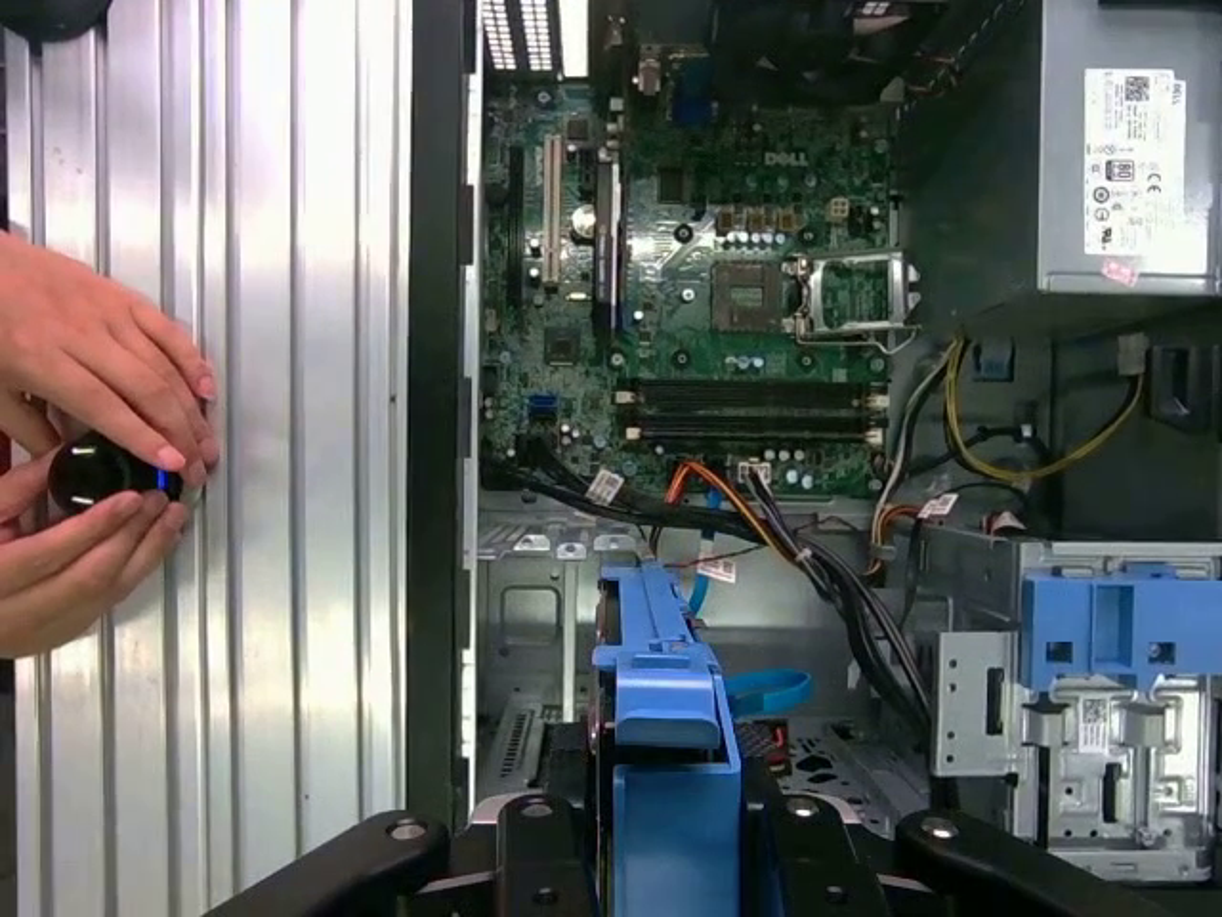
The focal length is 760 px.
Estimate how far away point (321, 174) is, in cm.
46.6
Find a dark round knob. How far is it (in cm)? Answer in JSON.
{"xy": [90, 469], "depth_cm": 41.3}
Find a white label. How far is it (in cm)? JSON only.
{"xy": [1135, 106], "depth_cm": 31.4}
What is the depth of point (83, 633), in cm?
46.6
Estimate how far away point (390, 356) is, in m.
0.468
